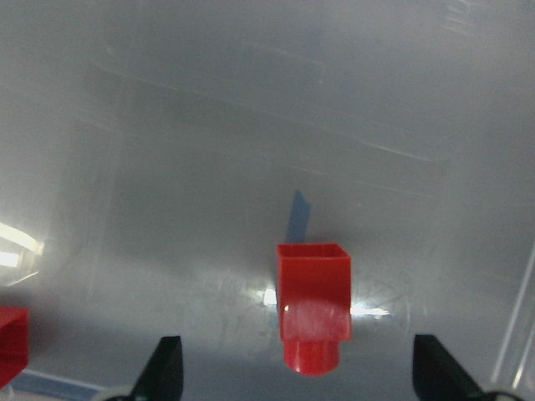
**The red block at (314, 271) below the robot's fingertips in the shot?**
no

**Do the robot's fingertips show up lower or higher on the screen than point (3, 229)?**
lower

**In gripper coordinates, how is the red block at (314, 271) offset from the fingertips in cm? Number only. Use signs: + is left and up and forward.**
[-0.7, 2.7, 0.9]

